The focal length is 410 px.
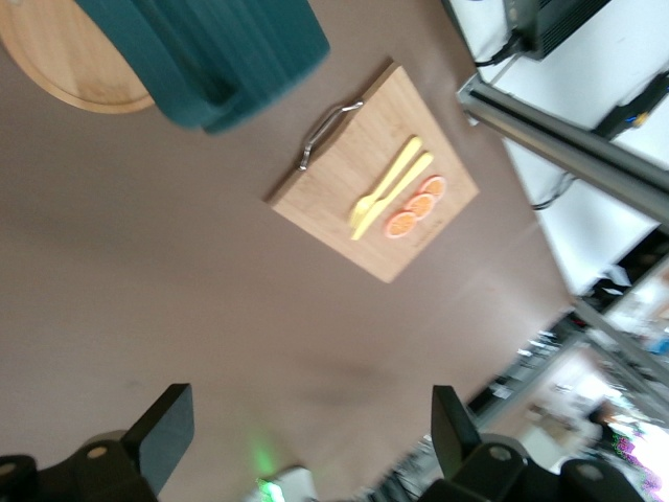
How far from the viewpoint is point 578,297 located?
5.006 ft

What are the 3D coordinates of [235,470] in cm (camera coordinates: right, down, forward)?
(-24.8, 52.1, 97.6)

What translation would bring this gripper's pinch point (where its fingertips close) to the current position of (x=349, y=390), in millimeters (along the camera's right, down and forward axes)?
(40, 279, 857)

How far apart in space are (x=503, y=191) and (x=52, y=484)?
83.9cm

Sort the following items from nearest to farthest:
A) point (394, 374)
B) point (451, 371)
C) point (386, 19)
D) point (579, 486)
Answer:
point (579, 486), point (386, 19), point (394, 374), point (451, 371)

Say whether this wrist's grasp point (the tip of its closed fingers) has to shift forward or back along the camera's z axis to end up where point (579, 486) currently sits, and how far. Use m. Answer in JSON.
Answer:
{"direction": "back", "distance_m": 0.073}

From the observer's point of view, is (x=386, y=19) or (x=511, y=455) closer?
(x=511, y=455)

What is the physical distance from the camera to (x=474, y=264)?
94.3 cm

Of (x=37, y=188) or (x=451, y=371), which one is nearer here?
(x=37, y=188)

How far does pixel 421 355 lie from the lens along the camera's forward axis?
111.1 cm

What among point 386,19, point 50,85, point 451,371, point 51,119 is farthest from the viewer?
point 451,371

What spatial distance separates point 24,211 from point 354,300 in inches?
21.10

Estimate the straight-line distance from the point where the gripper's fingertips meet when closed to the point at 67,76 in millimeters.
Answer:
357

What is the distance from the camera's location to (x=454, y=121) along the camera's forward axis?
0.619m

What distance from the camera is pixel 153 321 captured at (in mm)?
568

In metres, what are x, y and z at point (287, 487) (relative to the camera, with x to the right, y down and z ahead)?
(-0.138, 0.642, 1.112)

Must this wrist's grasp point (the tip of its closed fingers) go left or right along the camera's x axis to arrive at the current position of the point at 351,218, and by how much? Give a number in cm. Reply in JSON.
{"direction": "right", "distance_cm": 3.1}

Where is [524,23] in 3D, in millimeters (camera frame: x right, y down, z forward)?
(250, -311, 538)

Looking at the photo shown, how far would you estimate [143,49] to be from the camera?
0.143 metres

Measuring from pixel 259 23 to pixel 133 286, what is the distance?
0.454 metres

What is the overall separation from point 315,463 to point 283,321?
0.718 meters

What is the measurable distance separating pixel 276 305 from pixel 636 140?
941 mm

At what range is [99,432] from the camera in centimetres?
65.3

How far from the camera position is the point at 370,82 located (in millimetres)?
505

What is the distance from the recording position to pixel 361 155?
1.801ft

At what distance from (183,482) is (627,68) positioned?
125.0 centimetres

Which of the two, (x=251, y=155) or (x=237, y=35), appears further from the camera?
(x=251, y=155)
